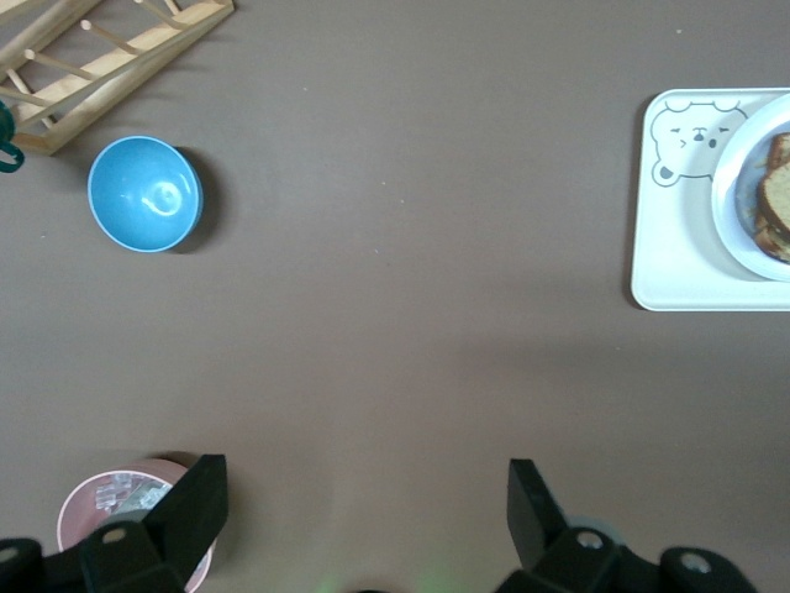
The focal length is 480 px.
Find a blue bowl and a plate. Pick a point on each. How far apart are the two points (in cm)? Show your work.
Blue bowl: at (143, 185), depth ≈ 59.5 cm
Plate: at (738, 173), depth ≈ 58.4 cm
Gap across the image ≈ 73.8 cm
Depth gap = 59.5 − 58.4 = 1.1 cm
Straight-line distance = √(gap across the image² + depth gap²) = √(73.8² + 1.1²) = 73.8 cm
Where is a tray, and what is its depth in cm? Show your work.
Pixel: (684, 271)
Edge pixels: (710, 89), (710, 310)
Size in the image = 310 − 89 = 221 px
True size ≈ 27.2 cm
Distance from the camera = focal length × true size ÷ size in the image = 480 × 27.2 ÷ 221 = 59.1 cm
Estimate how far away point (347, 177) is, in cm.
60.4
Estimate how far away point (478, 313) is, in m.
0.63
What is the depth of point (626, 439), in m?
0.65
